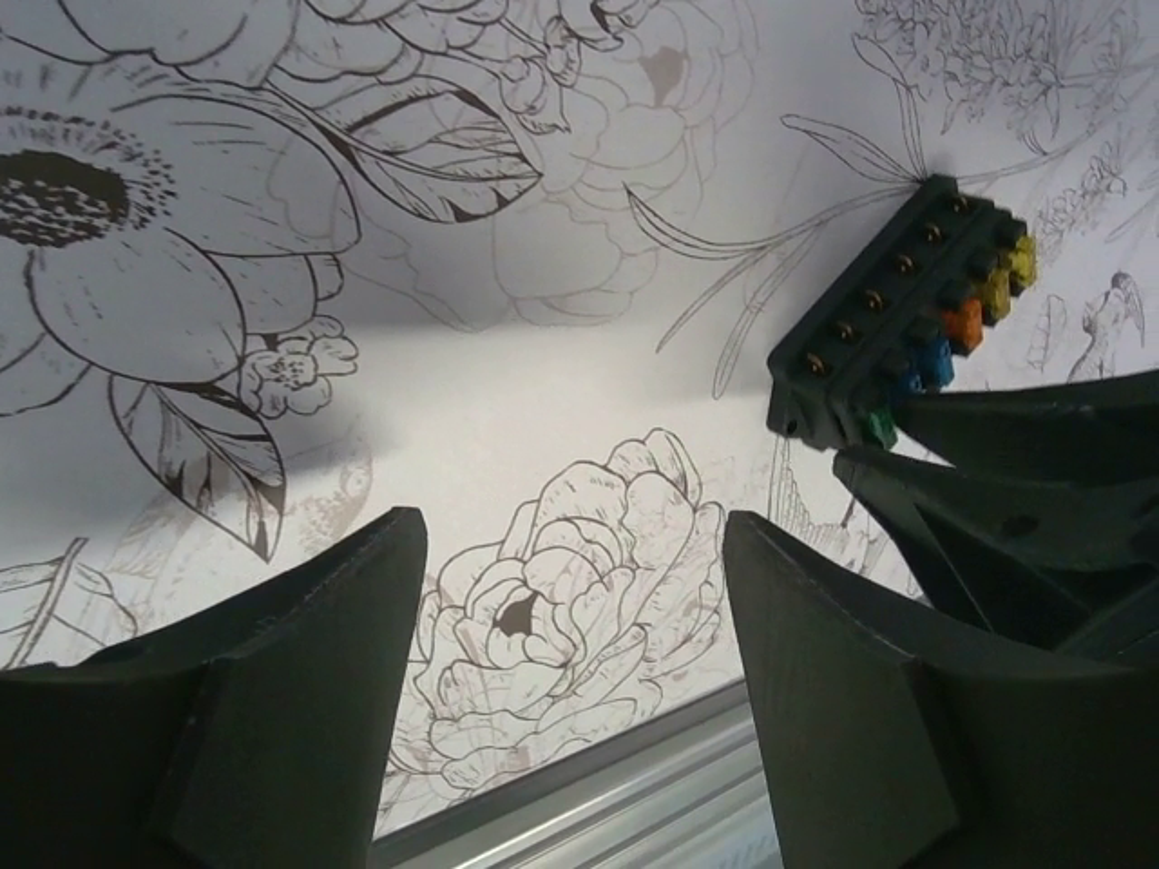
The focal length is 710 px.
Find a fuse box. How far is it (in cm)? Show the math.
Position in the image: (948, 267)
Endpoints: (799, 437), (1000, 208)
Size in pixels = sqrt((1000 - 799)^2 + (437 - 208)^2) = 305 px
Real size: about 10.0 cm
Depth = focal length * real size / size in pixels = 710 * 10.0 / 305 = 23.3 cm
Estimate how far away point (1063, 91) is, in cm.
27.4
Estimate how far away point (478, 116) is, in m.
0.15
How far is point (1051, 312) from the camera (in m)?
0.35
